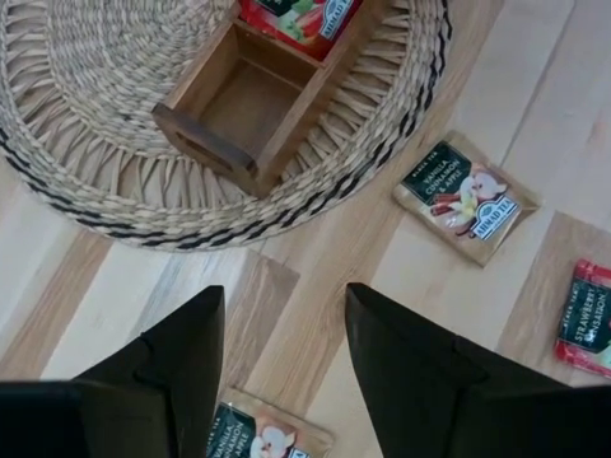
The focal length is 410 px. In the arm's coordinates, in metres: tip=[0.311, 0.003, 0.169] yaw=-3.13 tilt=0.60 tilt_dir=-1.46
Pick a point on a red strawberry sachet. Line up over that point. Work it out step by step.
Red strawberry sachet: pixel (605, 344)
Spot straight below the gripper: (283, 325)
Error right in the picture ~ 0.198 m
Error up in the picture ~ -0.012 m
Picture right, in the arm's axes = (cos(yaw), sin(yaw)) = (cos(-3.13), sin(-3.13)) = (-1.000, -0.012)
Picture up, in the arm's axes = (-sin(yaw), cos(yaw)) = (0.012, -1.000)
Move = error right * picture right + error up * picture up = 0.198 * (-1.000, -0.012) + (-0.012) * (0.012, -1.000) = (-0.198, 0.010) m
Goal = tip + move = (0.311, 0.003) + (-0.198, 0.010) = (0.113, 0.013) m
Distance to move = sqrt((-0.198)**2 + 0.010**2) = 0.198 m
Lined up to begin with (within 0.02 m)? 0.198 >= 0.02, so no
